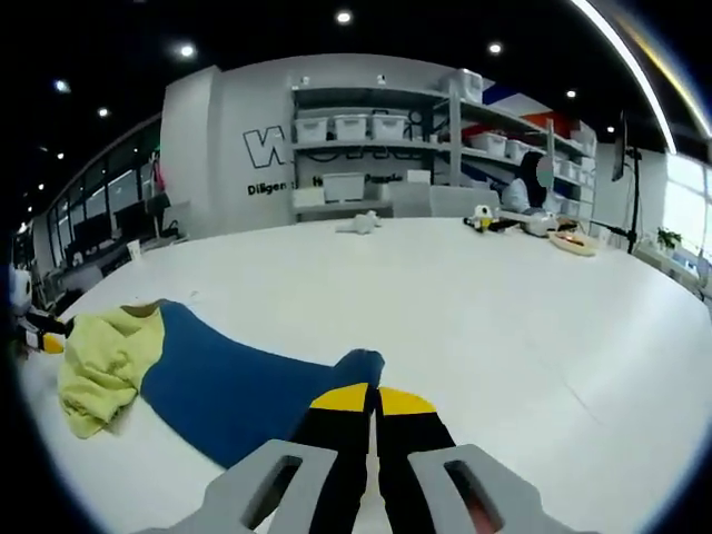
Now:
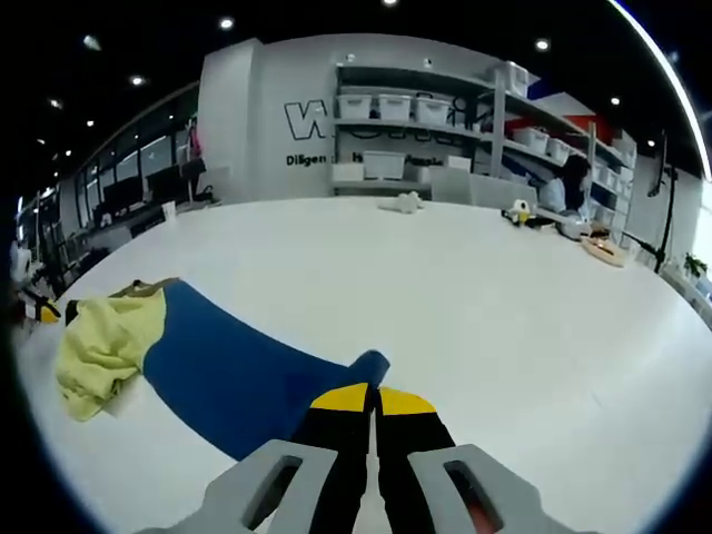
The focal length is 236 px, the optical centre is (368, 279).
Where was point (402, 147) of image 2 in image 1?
[360, 166]
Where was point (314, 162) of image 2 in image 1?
[275, 190]
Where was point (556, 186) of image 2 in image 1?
[518, 186]
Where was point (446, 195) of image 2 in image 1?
[407, 210]
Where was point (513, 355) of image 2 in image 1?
[484, 372]
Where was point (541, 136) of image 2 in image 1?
[499, 139]
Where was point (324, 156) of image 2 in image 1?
[284, 182]
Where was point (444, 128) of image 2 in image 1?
[401, 143]
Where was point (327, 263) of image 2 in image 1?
[281, 295]
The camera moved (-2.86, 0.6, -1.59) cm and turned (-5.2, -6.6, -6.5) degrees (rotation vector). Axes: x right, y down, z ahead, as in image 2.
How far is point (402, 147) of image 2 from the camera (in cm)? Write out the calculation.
Match in image 1: (360, 166)
Lens distortion: too large to triangulate
Depth ~ 226.4 cm
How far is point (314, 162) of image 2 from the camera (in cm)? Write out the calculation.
Match in image 1: (275, 190)
Lens distortion: too large to triangulate
Depth ~ 232.2 cm
